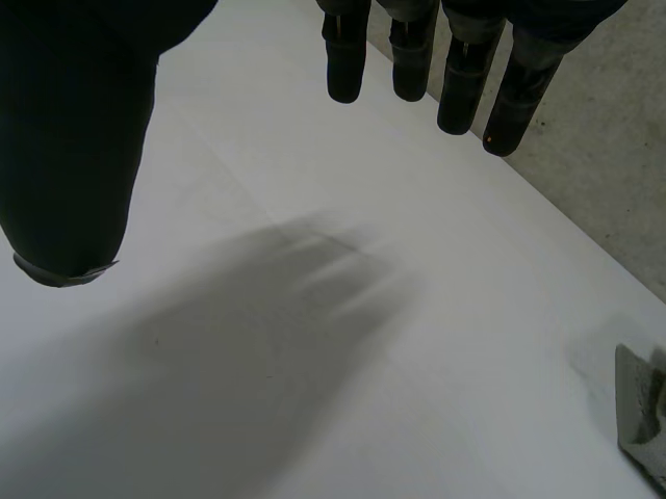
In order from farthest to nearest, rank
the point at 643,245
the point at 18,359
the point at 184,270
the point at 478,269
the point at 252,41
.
the point at 643,245 > the point at 252,41 > the point at 478,269 > the point at 184,270 > the point at 18,359

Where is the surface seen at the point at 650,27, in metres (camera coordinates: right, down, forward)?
(0.418, -0.284, 0.529)

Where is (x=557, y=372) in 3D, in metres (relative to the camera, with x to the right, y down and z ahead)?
(0.166, 0.092, 0.296)

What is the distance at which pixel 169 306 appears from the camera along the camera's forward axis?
177 millimetres

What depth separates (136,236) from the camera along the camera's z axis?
19.3cm

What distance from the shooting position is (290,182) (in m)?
0.29

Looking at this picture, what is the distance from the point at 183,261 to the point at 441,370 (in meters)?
0.15

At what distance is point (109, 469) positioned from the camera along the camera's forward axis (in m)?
0.13

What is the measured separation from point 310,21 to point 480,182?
0.36 m

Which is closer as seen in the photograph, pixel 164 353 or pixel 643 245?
pixel 164 353

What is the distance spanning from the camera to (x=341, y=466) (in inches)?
6.56

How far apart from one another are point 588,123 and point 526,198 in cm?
15.1

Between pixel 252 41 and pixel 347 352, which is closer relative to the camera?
pixel 347 352

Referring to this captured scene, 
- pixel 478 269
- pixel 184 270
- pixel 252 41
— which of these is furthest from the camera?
pixel 252 41

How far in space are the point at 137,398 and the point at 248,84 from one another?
29.1 cm

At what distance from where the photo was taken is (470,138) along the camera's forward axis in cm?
64.6

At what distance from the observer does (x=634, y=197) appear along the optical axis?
58.3 cm

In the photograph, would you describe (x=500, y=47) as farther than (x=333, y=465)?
Yes

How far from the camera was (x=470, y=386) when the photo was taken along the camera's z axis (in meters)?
0.24

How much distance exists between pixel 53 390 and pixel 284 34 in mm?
487

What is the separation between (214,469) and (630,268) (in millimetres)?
676

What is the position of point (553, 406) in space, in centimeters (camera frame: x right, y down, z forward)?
(14.6, 10.5, 26.5)

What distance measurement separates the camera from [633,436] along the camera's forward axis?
28.2 centimetres
